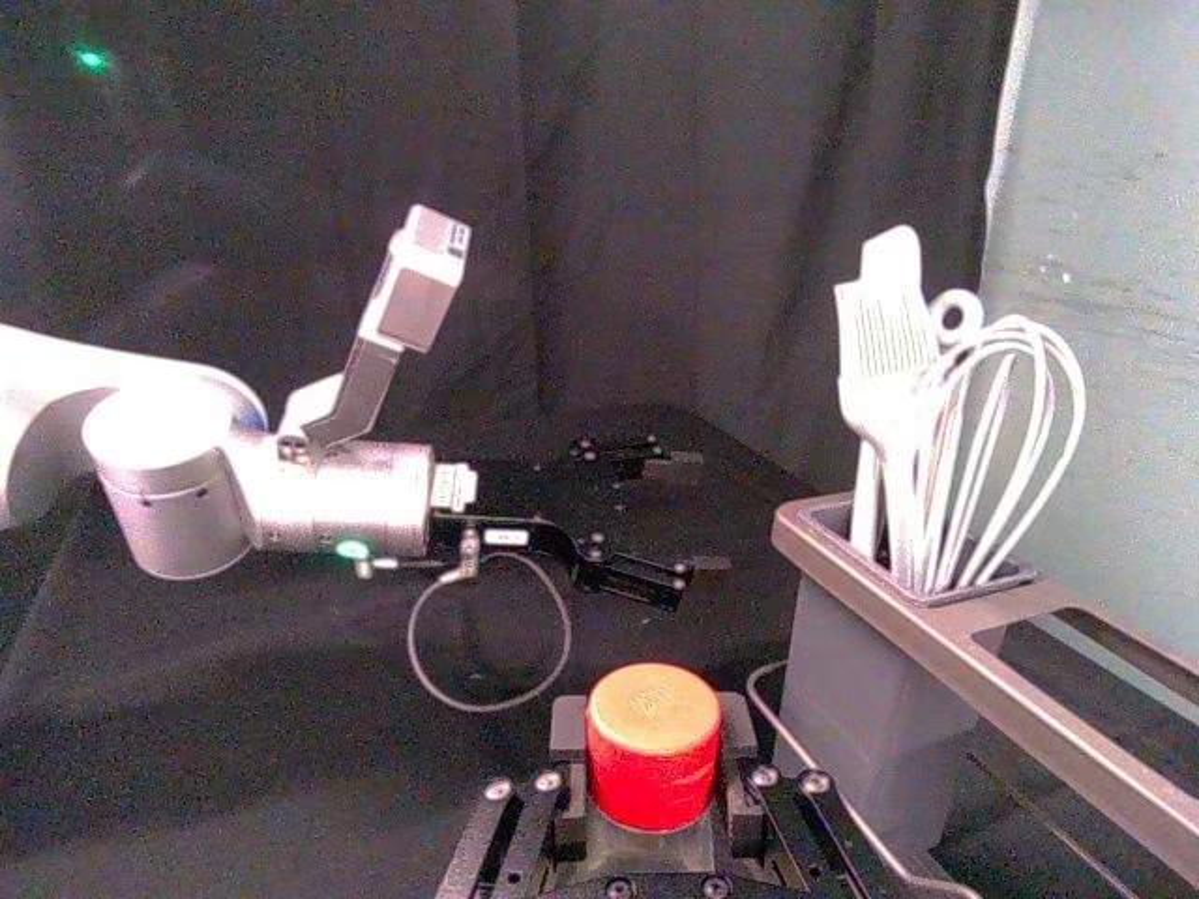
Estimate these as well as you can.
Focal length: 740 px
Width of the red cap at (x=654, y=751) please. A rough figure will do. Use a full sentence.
The red cap at (x=654, y=751) measures 25 millimetres across.
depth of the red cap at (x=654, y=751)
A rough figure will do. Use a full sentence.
From the viewpoint of this photo, the red cap at (x=654, y=751) is 130 millimetres away.
